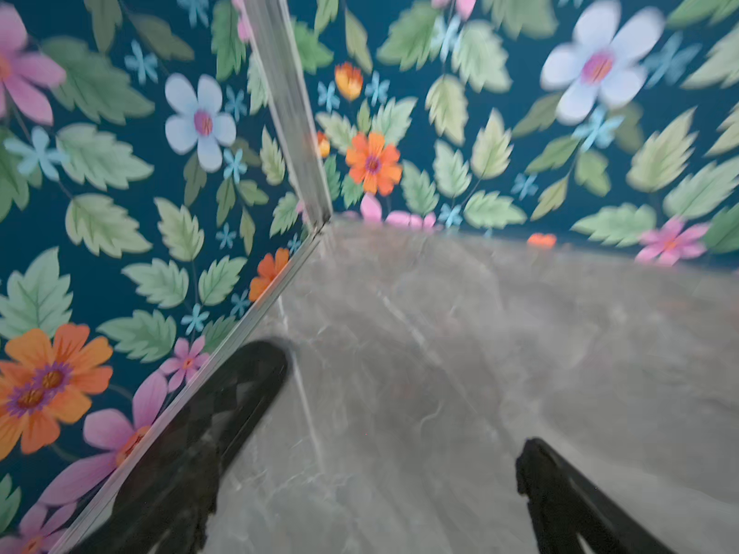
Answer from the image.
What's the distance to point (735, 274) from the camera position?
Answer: 32.8 cm.
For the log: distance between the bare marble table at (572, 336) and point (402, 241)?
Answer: 23.3 cm.
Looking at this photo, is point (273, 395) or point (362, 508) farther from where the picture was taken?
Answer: Point (273, 395).
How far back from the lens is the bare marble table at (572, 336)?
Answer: 30.3 cm.
